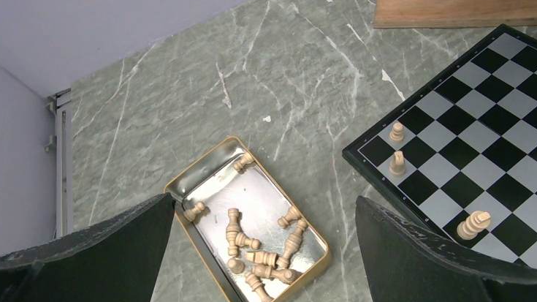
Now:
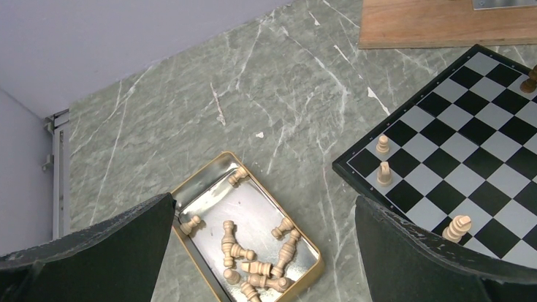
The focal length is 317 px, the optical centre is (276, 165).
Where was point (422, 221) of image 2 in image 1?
[436, 215]
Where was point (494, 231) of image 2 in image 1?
[513, 227]
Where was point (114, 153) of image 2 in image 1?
[117, 136]
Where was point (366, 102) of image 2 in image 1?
[380, 86]
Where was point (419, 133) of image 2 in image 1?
[435, 120]
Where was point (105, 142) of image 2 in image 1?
[108, 123]
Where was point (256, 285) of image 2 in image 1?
[261, 275]
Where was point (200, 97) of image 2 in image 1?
[205, 78]
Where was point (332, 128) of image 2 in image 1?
[343, 113]
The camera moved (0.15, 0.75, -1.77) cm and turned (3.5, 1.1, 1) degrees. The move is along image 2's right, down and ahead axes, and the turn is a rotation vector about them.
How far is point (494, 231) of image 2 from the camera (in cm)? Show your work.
Match in image 1: (513, 227)
Lens distortion: small
Without the rotation = (513, 227) rotated by (-3.5, -1.1, -1) degrees = (508, 242)
Parallax in x = 508 - 494 = 14 px
Pixels from centre = 508 - 276 = 232 px
Depth = (focal length * move right - pixels from centre * move ahead) / parallax = (317 * 0.15 - 232 * (-1.77)) / 14 = (47.55 - (-410.64)) / 14 = 458.19 / 14 = 32.7 cm
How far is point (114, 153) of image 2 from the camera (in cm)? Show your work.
Match in image 1: (117, 136)
Lens distortion: small
Without the rotation = (117, 136) rotated by (-3.5, -1.1, -1) degrees = (110, 158)
Parallax in y = 158 - 153 = 5 px, too small to triangulate
Estimated depth ≈ 53.0 cm
